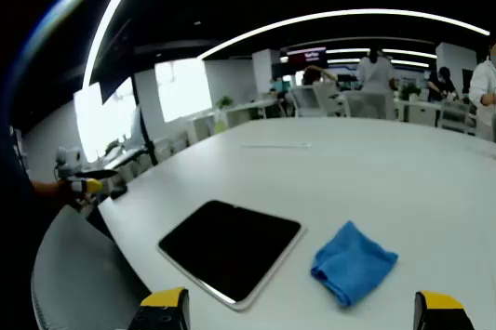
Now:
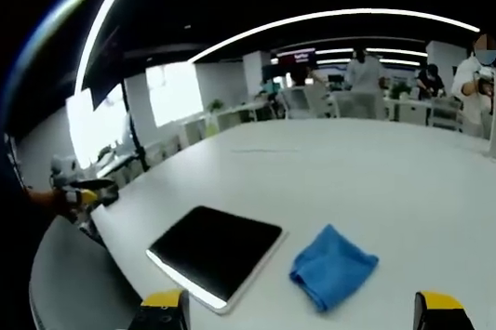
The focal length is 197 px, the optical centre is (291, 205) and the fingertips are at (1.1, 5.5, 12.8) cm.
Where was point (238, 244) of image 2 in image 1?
[256, 240]
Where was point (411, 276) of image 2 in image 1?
[428, 274]
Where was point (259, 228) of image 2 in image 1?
[277, 223]
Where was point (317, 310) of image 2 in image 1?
[340, 305]
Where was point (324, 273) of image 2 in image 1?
[346, 269]
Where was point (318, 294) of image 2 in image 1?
[341, 289]
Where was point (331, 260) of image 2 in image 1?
[352, 256]
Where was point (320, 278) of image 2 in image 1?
[342, 273]
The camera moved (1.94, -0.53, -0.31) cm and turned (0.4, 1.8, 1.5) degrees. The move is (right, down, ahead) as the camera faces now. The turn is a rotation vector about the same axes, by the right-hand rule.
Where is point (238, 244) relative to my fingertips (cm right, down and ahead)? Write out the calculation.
Same point in image 1: (256, 240)
Lens distortion: too large to triangulate
Estimated depth ≈ 28.3 cm
Right of the camera ≈ -7.9 cm
Down from the camera ≈ 6.0 cm
Offset = (right, down, depth) − fingertips = (-7.9, 6.0, 28.3) − (1.1, 5.5, 12.8) = (-9.0, 0.5, 15.5) cm
Would the fingertips close on that exact spot? no
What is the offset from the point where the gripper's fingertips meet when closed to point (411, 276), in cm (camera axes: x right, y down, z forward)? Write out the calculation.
Same point in image 1: (428, 274)
Lens distortion: too large to triangulate
Estimated depth ≈ 20.0 cm
Right of the camera ≈ 15.0 cm
Down from the camera ≈ 8.9 cm
Offset = (right, down, depth) − fingertips = (15.0, 8.9, 20.0) − (1.1, 5.5, 12.8) = (13.9, 3.4, 7.2) cm
Would the fingertips close on that exact spot? no
